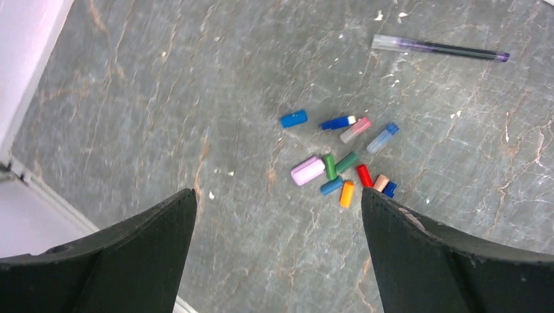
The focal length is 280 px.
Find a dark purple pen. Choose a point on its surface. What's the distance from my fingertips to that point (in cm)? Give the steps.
Where the fingertips would meet: pixel (277, 192), depth ≈ 14.9 cm
Dark purple pen: pixel (444, 49), depth ≈ 30.8 cm
Ahead = object depth - fingertip depth = 30.8 - 14.9 = 15.9 cm
Right of the fingertips ≈ 18.2 cm
Down from the fingertips ≈ -13.8 cm
Total distance = √(ahead² + right² + down²) = √(15.9² + 18.2² + (-13.8)²) = 27.8 cm
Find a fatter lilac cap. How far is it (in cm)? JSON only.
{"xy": [307, 171], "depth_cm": 35.3}
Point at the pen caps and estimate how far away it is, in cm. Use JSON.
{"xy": [347, 161], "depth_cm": 34.9}
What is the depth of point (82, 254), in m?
0.066
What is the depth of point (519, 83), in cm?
30.3
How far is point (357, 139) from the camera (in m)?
0.351
